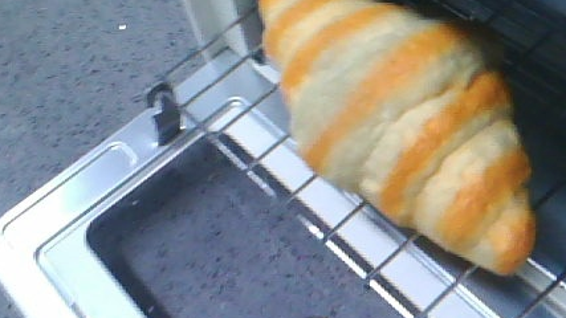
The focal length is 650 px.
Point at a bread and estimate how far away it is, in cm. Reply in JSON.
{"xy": [399, 102], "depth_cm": 21.6}
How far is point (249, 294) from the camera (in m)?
0.307
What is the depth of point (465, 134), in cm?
21.2
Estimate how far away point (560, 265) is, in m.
0.266
